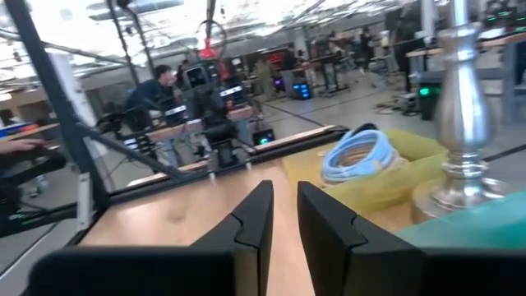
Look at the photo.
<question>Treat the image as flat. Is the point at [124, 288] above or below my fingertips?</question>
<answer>The point at [124, 288] appears below the fingertips in the image.</answer>
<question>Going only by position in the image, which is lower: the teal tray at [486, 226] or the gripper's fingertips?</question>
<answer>The teal tray at [486, 226] is lower in the image.</answer>
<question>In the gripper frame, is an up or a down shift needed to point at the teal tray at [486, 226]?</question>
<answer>Go down.</answer>
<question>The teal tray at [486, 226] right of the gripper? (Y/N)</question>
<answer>Y</answer>
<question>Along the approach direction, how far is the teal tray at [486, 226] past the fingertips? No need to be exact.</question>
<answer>14 centimetres or so.</answer>
